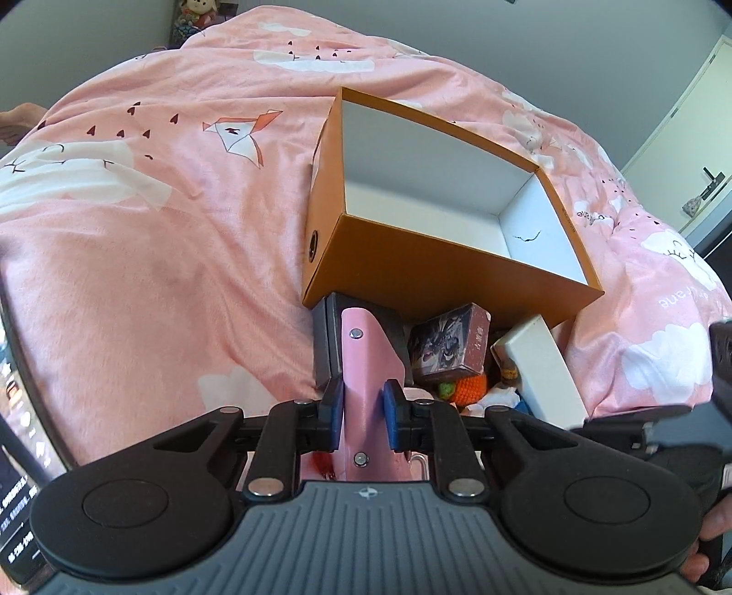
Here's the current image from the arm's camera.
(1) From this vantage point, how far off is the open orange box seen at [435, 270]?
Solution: around 25.4 cm
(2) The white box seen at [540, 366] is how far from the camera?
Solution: around 29.1 cm
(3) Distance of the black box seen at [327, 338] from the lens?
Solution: around 25.4 cm
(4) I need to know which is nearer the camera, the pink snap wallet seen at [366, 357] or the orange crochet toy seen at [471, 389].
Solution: the pink snap wallet
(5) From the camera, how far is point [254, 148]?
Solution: around 35.4 cm
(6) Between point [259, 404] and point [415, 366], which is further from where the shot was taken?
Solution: point [415, 366]
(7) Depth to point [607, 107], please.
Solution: around 164.3 cm
